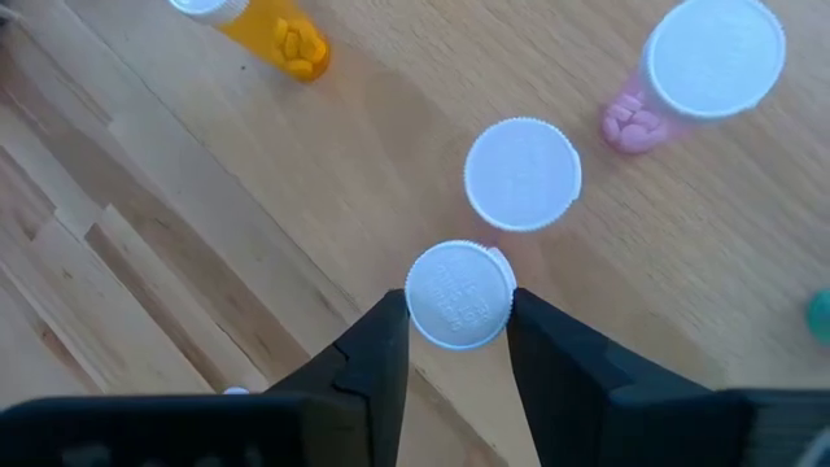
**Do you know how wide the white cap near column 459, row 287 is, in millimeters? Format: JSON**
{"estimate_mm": 24}

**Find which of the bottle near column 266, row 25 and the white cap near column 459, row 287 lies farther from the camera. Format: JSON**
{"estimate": "bottle"}

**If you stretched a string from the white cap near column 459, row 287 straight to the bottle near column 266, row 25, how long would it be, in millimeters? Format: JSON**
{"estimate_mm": 103}

